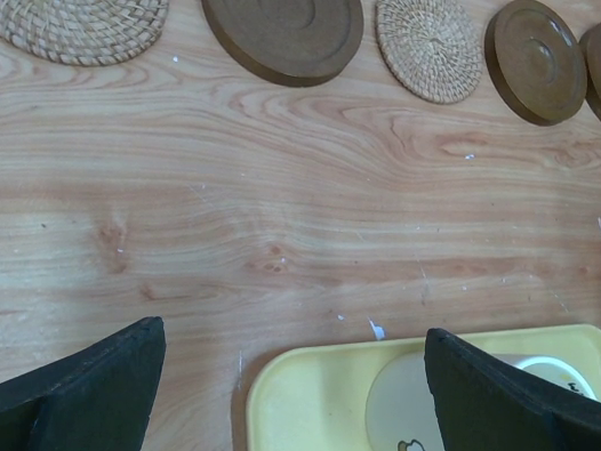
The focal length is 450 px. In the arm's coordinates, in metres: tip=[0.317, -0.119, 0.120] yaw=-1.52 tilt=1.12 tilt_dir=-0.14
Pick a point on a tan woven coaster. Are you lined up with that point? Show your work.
Tan woven coaster: at (88, 33)
Where the gripper would land if lowered straight down: (221, 348)
Gap right in the picture ≈ -0.087 m
Gap up in the picture ≈ 0.164 m
Picture right, in the arm's axes = (cos(yaw), sin(yaw)) = (cos(-1.52), sin(-1.52)) = (0.051, -0.999)
Picture up, in the arm's axes = (-sin(yaw), cos(yaw)) = (0.999, 0.051)
Move = gap right × picture right + gap up × picture up = -0.087 × (0.051, -0.999) + 0.164 × (0.999, 0.051) = (0.159, 0.095) m
Goal = tip + move = (0.317, -0.119) + (0.159, 0.095) = (0.476, -0.024) m
Distance to move = √(0.159² + 0.095²) = 0.185 m
Lined up (within 0.02 m)? 0.185 ≥ 0.02, so no
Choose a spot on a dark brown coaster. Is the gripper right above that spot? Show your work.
Dark brown coaster: at (296, 42)
Where the gripper would land if lowered straight down: (221, 348)
Gap right in the picture ≈ 0.033 m
Gap up in the picture ≈ 0.195 m
Picture right, in the arm's axes = (cos(yaw), sin(yaw)) = (cos(-1.52), sin(-1.52)) = (0.051, -0.999)
Picture up, in the arm's axes = (-sin(yaw), cos(yaw)) = (0.999, 0.051)
Move = gap right × picture right + gap up × picture up = 0.033 × (0.051, -0.999) + 0.195 × (0.999, 0.051) = (0.196, -0.023) m
Goal = tip + move = (0.317, -0.119) + (0.196, -0.023) = (0.513, -0.142) m
Distance to move = √(0.196² + (-0.023)²) = 0.197 m
Lined up (within 0.02 m)? 0.197 ≥ 0.02, so no
